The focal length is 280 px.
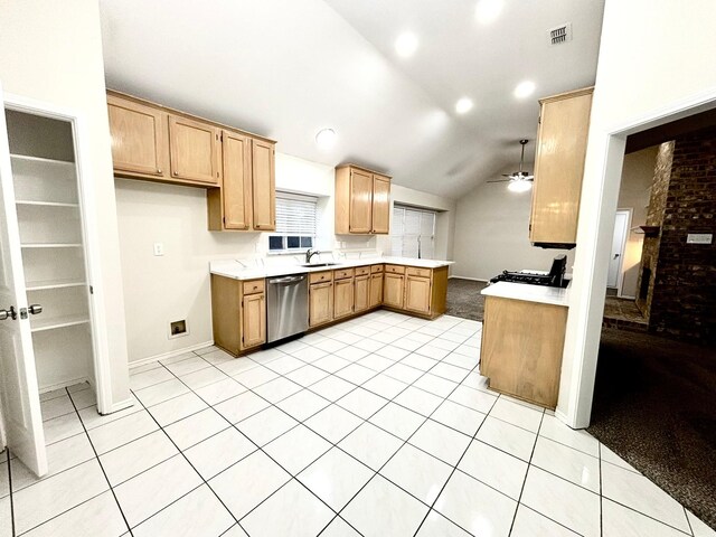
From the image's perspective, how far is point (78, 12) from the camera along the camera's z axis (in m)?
1.79

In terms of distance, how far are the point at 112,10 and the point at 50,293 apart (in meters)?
2.18

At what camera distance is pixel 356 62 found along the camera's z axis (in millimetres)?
2990

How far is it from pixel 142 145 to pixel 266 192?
1216 mm

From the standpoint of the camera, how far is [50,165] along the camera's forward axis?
220 centimetres

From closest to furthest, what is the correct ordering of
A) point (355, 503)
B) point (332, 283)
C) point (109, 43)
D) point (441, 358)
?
point (355, 503) < point (109, 43) < point (441, 358) < point (332, 283)

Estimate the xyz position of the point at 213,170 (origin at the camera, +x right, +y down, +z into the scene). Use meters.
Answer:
(-1.48, -1.00, 2.87)

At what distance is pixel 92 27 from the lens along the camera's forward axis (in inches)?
72.8

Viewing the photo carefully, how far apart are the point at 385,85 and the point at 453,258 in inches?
243

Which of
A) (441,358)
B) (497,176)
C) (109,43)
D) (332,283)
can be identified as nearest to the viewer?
(109,43)

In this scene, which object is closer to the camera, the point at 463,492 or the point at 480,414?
the point at 463,492

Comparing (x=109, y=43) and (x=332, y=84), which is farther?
(x=332, y=84)

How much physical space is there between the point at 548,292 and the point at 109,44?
13.5 ft

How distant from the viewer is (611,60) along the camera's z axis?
1.81 m

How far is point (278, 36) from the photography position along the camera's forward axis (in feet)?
8.09

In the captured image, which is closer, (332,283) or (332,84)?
(332,84)

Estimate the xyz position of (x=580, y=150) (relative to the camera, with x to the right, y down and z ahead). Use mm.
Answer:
(1704, -905, 2160)

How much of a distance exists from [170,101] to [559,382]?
4.21 m

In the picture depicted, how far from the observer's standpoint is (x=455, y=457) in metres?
1.75

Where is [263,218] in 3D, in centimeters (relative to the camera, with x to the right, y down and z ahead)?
(-113, -59, 336)

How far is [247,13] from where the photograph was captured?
88.2 inches

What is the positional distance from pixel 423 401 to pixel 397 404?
0.75ft

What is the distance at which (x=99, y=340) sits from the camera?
204 centimetres
